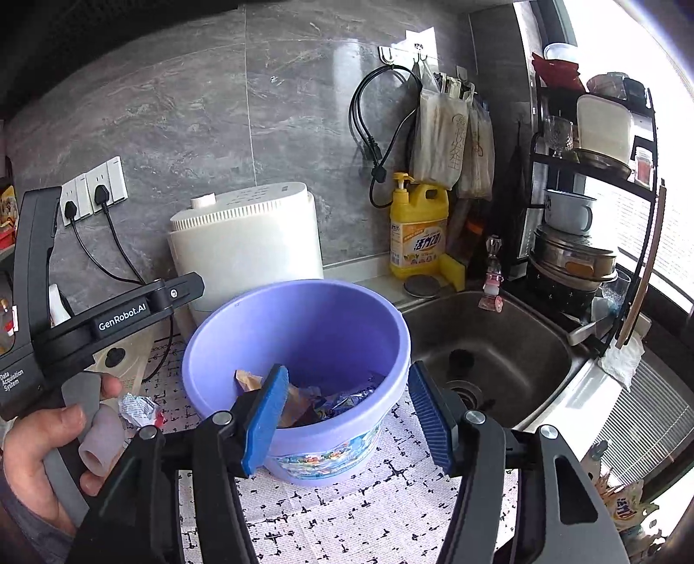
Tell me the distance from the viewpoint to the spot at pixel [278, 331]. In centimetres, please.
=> 30.5 cm.
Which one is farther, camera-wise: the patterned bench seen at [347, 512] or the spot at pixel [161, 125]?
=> The spot at pixel [161, 125] is further away.
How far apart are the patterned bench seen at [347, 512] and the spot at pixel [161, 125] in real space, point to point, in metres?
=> It's about 0.640 m.
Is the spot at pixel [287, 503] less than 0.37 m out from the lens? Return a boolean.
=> true
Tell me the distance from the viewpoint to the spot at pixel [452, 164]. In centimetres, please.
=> 49.1 cm or so.
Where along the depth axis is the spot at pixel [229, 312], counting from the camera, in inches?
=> Approximately 10.2 in.
